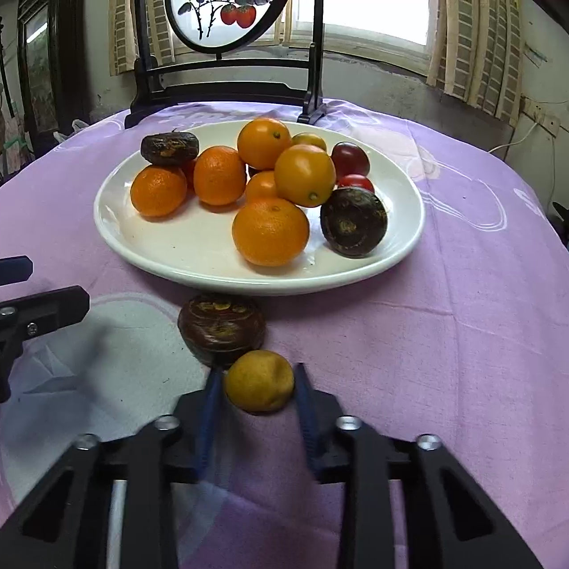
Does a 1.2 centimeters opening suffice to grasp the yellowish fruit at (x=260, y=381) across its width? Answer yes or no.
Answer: no
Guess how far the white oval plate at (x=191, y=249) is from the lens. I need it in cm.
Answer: 17.0
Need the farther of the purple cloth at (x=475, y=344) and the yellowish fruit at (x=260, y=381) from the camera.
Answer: purple cloth
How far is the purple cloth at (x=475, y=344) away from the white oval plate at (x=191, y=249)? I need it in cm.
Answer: 19.3
